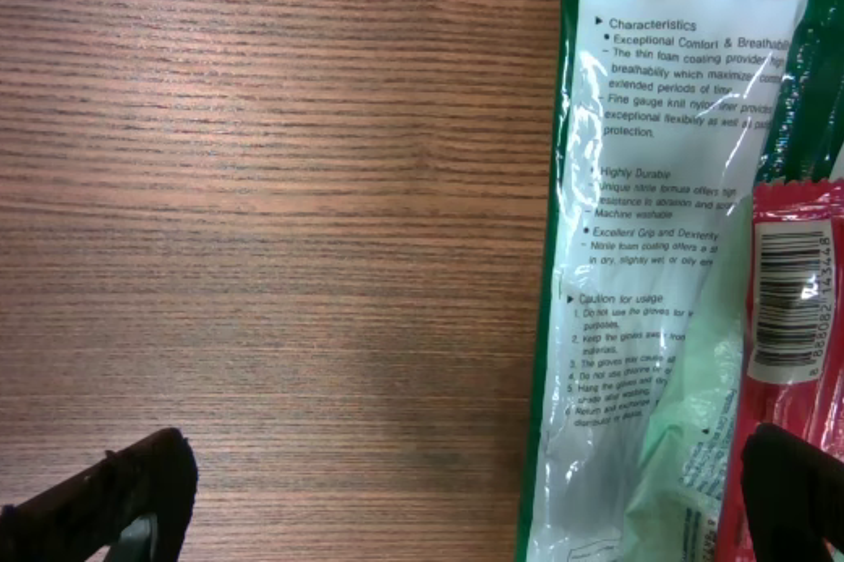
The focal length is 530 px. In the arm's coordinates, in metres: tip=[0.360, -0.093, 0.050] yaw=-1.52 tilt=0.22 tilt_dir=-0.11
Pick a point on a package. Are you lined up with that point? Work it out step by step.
Package: at (671, 65)
Going straight down, the gripper lands at: (460, 338)
Offset right in the picture ~ 0.049 m
Offset up in the picture ~ 0.074 m
Picture right, in the arm's axes = (cos(yaw), sin(yaw)) = (cos(-1.52), sin(-1.52)) = (0.051, -0.999)
Picture up, in the arm's axes = (-sin(yaw), cos(yaw)) = (0.999, 0.051)
Move = offset right * picture right + offset up * picture up = 0.049 * (0.051, -0.999) + 0.074 * (0.999, 0.051) = (0.076, -0.045) m
Goal = tip + move = (0.360, -0.093) + (0.076, -0.045) = (0.436, -0.138) m
Distance to move = sqrt(0.076**2 + (-0.045)**2) = 0.088 m
Lined up (within 0.02 m)? 0.088 >= 0.02, so no
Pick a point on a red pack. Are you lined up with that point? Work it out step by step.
Red pack: at (818, 256)
Going straight down, the gripper lands at: (460, 338)
Offset right in the picture ~ 0.066 m
Offset up in the picture ~ 0.036 m
Picture right, in the arm's axes = (cos(yaw), sin(yaw)) = (cos(-1.52), sin(-1.52)) = (0.051, -0.999)
Picture up, in the arm's axes = (-sin(yaw), cos(yaw)) = (0.999, 0.051)
Move = offset right * picture right + offset up * picture up = 0.066 * (0.051, -0.999) + 0.036 * (0.999, 0.051) = (0.039, -0.064) m
Goal = tip + move = (0.360, -0.093) + (0.039, -0.064) = (0.399, -0.157) m
Distance to move = sqrt(0.039**2 + (-0.064)**2) = 0.075 m
Lined up (within 0.02 m)? 0.075 >= 0.02, so no
